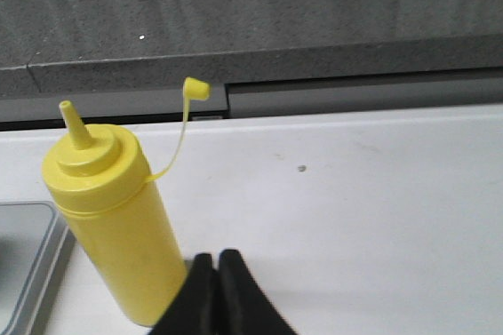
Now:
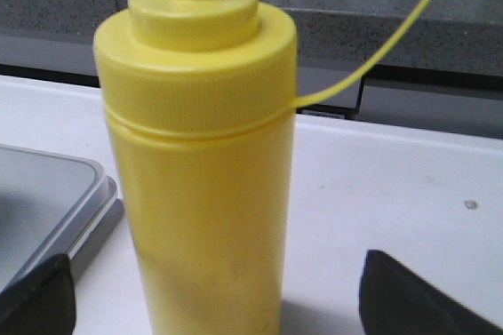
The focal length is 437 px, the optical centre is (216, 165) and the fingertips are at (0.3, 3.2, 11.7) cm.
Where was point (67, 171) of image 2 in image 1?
[31, 213]
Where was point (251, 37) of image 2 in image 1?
[117, 159]
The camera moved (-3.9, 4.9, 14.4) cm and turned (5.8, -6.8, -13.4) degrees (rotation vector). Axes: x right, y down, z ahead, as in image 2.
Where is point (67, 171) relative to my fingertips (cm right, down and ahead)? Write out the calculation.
Match in image 1: (31, 213)
Lens distortion: small
With the camera's turn undone = (31, 213) rotated by (-5.8, 6.8, 13.4) degrees = (77, 218)
Disparity in y = 218 - 171 = 47 px
Pixels from centre = 218 - 165 = 53 px
Depth = (focal length * move down - pixels from centre * move ahead) / disparity = (437 * 4.9 - 53 * 14.4) / 47 = (2141.3 - 763.2) / 47 = 1378.1 / 47 = 29.3 cm
Right of the camera = (x - centre x) * depth / focal length = (67 - 216) * 29.3 / 437 = -10.0 cm
Down from the camera = (y - centre y) * depth / focal length = (171 - 165) * 29.3 / 437 = 0.4 cm
From the fingertips = (right, down, depth) - fingertips = (-10.0, 0.4, 29.3) - (0.3, 3.2, 11.7) = (-10.3, -2.8, 17.6) cm
Between the fingers? no
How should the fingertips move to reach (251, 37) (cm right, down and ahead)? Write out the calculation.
Match in image 1: (117, 159)
Lens distortion: small
With the camera's turn undone = (117, 159) rotated by (-5.8, 6.8, 13.4) degrees = (169, 186)
Disparity in y = 186 - 37 = 149 px
Pixels from centre = 186 - 165 = 21 px
Depth = (focal length * move down - pixels from centre * move ahead) / disparity = (437 * 4.9 - 21 * 14.4) / 149 = (2141.3 - 302.4) / 149 = 1838.9 / 149 = 12.3 cm
Right of the camera = (x - centre x) * depth / focal length = (251 - 216) * 12.3 / 437 = 1.0 cm
Down from the camera = (y - centre y) * depth / focal length = (37 - 165) * 12.3 / 437 = -3.6 cm
From the fingertips = (right, down, depth) - fingertips = (1.0, -3.6, 12.3) - (0.3, 3.2, 11.7) = (0.7, -6.8, 0.6) cm
Between the fingers? no
